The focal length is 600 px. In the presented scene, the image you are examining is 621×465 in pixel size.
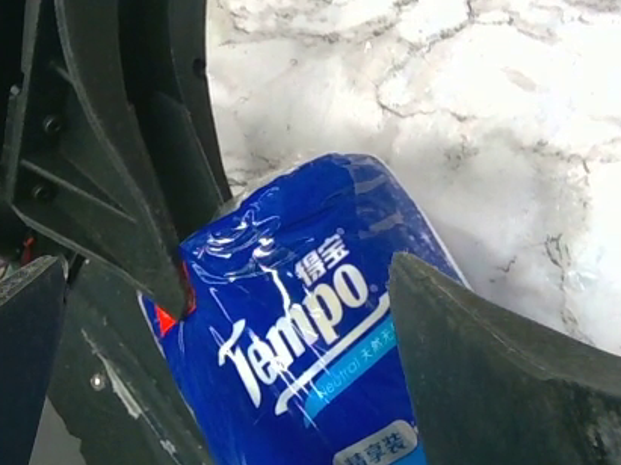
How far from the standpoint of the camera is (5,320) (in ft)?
0.355

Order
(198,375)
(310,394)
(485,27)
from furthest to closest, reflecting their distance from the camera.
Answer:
(485,27) > (198,375) > (310,394)

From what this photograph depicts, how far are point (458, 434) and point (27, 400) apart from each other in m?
0.085

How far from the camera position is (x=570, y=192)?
0.823 feet

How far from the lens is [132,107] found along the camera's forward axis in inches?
7.51

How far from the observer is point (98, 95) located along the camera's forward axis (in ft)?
0.592

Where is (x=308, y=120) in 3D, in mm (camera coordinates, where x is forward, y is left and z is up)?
(340, 1, 65)

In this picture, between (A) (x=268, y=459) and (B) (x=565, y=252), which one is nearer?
(A) (x=268, y=459)

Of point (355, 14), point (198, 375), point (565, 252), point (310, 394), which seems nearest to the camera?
point (310, 394)

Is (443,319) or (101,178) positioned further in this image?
(101,178)

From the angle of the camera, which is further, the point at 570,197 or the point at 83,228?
the point at 570,197

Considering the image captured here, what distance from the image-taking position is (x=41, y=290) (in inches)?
5.01

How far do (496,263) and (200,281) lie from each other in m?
0.136

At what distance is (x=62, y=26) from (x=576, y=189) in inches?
8.01

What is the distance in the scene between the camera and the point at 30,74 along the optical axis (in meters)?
0.182

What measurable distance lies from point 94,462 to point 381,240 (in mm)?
304

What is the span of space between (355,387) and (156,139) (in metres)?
0.110

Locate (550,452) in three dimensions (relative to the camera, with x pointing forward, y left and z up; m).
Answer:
(0.075, -0.028, -0.026)

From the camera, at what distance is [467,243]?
0.273 m

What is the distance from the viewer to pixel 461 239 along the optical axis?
27.4 centimetres

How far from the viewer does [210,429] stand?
19.9cm

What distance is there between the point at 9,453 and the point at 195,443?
246 mm

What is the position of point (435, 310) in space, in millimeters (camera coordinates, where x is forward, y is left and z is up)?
(116, -23, -14)
